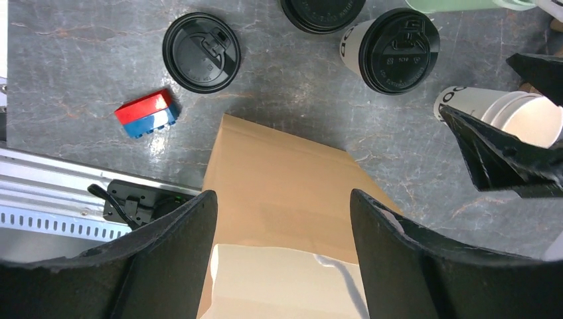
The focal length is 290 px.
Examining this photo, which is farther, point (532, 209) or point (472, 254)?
point (532, 209)

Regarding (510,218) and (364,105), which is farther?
(510,218)

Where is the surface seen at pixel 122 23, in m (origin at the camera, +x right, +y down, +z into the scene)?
(-0.198, -0.166, 0.344)

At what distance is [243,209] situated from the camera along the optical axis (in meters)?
0.217

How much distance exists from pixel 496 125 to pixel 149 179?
18.88 inches

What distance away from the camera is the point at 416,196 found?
0.551m

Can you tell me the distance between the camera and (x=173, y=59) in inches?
13.71

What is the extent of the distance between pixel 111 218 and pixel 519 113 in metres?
0.572

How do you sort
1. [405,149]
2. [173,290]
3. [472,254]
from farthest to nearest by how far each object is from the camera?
[405,149] > [173,290] > [472,254]

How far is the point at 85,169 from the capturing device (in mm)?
409

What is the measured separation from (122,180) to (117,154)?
0.042 meters

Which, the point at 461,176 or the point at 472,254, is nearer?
the point at 472,254

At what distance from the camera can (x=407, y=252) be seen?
7.9 centimetres

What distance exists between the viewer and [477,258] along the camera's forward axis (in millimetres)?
65

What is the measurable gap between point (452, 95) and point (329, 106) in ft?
0.623

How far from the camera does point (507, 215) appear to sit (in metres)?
0.627

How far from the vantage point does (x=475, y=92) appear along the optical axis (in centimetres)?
40.5

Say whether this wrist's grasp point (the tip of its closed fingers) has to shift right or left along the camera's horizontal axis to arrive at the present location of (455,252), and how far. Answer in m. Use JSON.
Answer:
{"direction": "right", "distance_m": 0.044}

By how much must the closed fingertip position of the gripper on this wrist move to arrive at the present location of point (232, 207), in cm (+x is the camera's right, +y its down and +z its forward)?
(-3.8, 1.7, 6.5)

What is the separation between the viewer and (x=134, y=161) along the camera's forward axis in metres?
0.418

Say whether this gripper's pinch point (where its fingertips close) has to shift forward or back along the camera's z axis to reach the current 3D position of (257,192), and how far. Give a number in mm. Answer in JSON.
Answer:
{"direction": "forward", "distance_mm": 99}

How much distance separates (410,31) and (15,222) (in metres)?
0.589

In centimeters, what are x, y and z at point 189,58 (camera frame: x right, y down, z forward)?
(-11.9, -12.5, 35.2)

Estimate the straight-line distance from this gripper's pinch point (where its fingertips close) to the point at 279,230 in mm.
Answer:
67

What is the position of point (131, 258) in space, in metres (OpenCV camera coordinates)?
(-0.037, 0.023, 0.068)

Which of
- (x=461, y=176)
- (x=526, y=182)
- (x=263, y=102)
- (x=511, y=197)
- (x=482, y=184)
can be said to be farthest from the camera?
(x=511, y=197)

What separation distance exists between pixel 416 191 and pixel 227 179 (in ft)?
1.388
